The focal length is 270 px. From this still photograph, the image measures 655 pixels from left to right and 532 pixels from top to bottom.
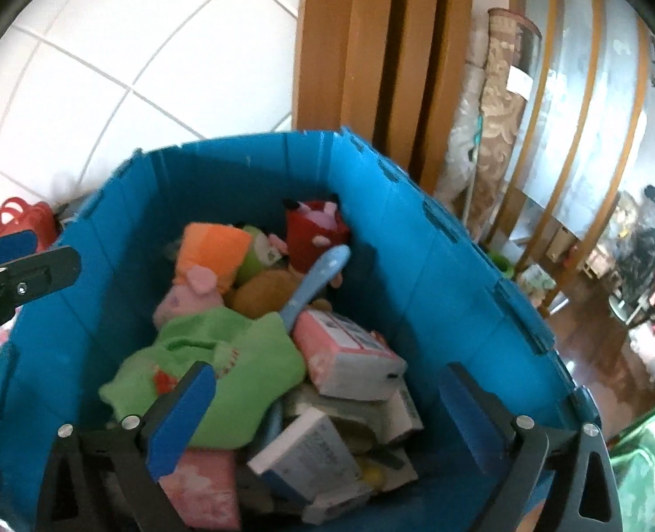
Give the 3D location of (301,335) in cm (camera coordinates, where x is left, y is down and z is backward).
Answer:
(2.7, 7.1, -27.3)

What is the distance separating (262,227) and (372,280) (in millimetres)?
278

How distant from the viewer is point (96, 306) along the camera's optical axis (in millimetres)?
219

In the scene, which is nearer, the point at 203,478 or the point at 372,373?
the point at 203,478

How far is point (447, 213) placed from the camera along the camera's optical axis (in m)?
0.236

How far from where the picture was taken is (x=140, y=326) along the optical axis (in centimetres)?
31.4

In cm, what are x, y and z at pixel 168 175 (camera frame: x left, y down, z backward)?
(29.7, -17.6, -43.2)

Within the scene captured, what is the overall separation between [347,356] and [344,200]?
30.6cm

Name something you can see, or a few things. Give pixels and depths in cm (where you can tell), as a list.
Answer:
- blue bin (457,274): 21.2 cm
- white carton (307,455): 16.8 cm
- red-white cord (232,360)

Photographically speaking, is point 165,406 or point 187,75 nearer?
point 165,406

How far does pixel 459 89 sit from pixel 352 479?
0.936 meters

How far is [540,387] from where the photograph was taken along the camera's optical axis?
0.406ft

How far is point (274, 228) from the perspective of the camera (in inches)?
21.70

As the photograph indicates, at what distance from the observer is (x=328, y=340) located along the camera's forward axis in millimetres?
236

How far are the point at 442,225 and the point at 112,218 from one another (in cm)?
39.2

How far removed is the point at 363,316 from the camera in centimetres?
40.1

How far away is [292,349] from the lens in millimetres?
252

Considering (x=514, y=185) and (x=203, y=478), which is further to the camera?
(x=514, y=185)
